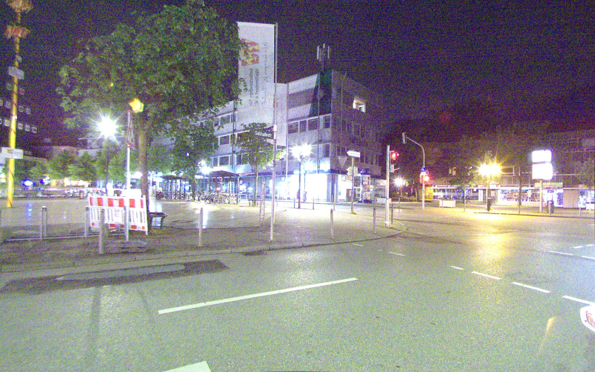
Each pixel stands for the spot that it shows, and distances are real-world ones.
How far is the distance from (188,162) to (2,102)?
14.0 metres

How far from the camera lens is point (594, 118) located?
4440 centimetres

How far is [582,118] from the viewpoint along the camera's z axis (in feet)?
150

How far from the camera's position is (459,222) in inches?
604

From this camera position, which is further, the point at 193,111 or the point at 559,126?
the point at 559,126

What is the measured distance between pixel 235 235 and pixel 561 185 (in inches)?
2045

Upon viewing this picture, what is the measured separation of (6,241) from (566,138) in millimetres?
56903

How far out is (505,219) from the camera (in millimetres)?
17692

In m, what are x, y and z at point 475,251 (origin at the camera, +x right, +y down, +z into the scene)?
(4.32, 1.50, 7.49)

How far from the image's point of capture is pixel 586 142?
41.0 meters

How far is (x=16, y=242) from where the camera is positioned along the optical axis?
275 inches

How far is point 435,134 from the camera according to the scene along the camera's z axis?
225 ft

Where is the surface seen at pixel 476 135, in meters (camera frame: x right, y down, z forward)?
(29.83, -8.58, 51.66)

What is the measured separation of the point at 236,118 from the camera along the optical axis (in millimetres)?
12476

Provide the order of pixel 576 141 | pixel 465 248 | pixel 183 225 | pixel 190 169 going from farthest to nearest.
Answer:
pixel 576 141
pixel 190 169
pixel 183 225
pixel 465 248

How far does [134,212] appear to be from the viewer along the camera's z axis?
8716 mm

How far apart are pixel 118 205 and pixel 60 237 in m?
1.57

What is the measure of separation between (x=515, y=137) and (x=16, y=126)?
50.1 metres

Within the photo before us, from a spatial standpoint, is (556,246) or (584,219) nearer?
(556,246)

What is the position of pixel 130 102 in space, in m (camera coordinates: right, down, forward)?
(-4.87, -2.36, 8.75)

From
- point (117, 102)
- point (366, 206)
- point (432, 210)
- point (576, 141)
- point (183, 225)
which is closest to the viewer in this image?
point (117, 102)

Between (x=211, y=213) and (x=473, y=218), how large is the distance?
1445 centimetres

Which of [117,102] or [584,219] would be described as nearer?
[117,102]
